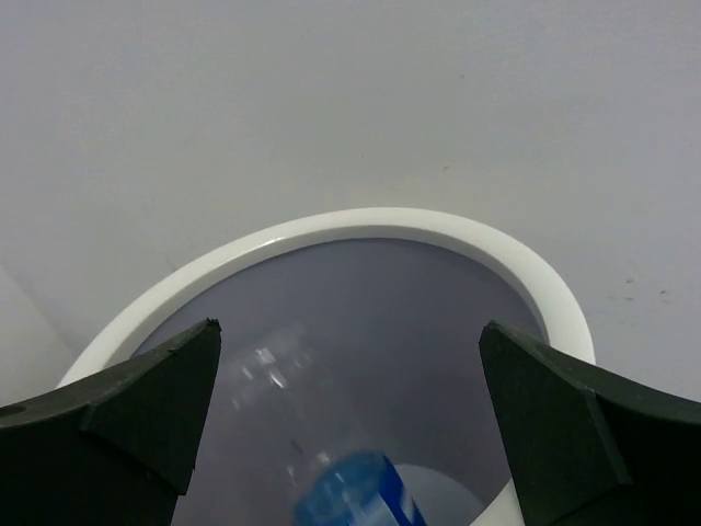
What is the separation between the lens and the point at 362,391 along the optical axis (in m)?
0.34

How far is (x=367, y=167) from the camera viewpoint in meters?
0.30

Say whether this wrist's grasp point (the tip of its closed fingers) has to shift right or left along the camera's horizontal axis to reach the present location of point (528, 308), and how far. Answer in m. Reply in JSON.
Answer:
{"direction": "right", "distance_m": 0.084}

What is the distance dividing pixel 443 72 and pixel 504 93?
37mm

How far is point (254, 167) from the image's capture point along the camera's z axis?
1.119 ft

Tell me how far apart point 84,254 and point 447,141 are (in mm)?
476

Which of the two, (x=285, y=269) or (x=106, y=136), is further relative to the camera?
(x=106, y=136)

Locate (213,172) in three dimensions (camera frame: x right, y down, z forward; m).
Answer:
(-0.123, -0.081, 0.362)

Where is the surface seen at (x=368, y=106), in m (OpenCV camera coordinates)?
(0.006, -0.104, 0.276)

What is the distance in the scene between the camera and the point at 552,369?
0.10m

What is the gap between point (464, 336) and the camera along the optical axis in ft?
0.89

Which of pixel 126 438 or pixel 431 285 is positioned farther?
pixel 431 285

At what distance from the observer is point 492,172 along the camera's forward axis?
26.7 cm

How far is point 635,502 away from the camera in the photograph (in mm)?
69

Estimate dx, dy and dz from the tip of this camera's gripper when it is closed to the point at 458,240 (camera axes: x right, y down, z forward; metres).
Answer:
(0.061, -0.038, 0.104)

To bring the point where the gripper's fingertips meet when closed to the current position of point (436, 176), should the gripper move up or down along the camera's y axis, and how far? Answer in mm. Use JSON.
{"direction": "up", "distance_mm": 82}

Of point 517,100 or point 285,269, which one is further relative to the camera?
point 285,269

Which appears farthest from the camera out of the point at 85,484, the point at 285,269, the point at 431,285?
the point at 285,269

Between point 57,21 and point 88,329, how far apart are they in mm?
456

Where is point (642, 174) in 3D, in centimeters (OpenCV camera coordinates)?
(15.6, -5.1, 23.4)

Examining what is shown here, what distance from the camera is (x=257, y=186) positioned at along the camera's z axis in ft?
1.15

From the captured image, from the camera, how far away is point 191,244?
1.401 feet

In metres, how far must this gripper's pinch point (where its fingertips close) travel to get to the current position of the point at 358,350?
0.19

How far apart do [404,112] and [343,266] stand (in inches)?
4.38

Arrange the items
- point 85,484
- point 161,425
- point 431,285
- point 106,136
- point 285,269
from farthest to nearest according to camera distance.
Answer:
point 106,136, point 285,269, point 431,285, point 161,425, point 85,484

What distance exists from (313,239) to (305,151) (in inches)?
2.62

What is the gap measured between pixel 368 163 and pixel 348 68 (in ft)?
0.20
